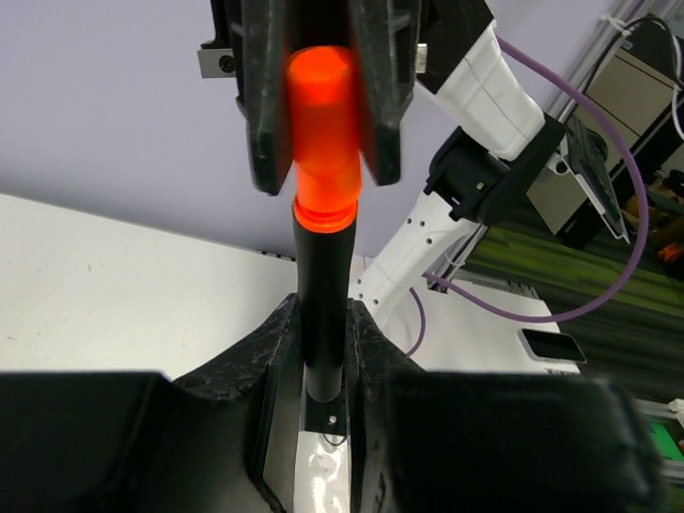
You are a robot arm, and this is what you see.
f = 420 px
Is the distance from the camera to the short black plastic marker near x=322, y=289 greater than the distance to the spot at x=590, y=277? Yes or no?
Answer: No
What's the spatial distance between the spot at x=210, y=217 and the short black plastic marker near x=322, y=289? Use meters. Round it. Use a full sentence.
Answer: The segment joining the spot at x=210, y=217 and the short black plastic marker near x=322, y=289 has a length of 0.72 m.
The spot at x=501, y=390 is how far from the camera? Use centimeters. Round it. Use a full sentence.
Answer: From the viewpoint of this photo, the spot at x=501, y=390 is 3 cm away.
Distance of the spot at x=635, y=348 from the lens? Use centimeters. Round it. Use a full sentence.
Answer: Looking through the camera, the spot at x=635, y=348 is about 255 cm away.
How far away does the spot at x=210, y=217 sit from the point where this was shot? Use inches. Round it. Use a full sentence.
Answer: From where the picture was taken, the spot at x=210, y=217 is about 31 in away.
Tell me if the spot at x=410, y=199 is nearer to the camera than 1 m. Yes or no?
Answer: Yes
